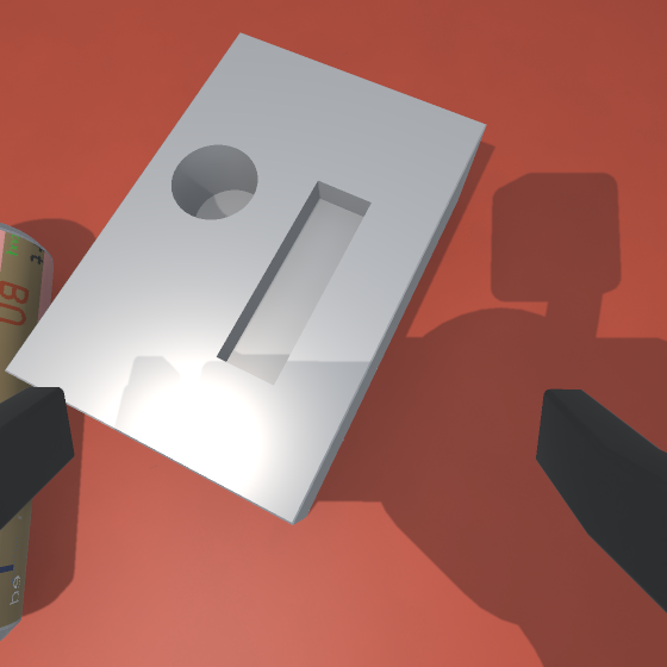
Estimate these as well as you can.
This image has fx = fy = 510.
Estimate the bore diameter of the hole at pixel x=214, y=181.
2.9 cm

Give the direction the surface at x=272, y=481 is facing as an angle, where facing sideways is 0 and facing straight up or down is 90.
90°

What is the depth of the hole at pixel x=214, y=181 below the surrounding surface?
2.7 cm

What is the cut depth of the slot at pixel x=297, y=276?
1.1 cm

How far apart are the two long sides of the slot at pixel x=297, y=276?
2.0 cm

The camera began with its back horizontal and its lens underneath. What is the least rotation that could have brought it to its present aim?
18°

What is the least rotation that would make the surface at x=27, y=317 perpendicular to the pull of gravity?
81°

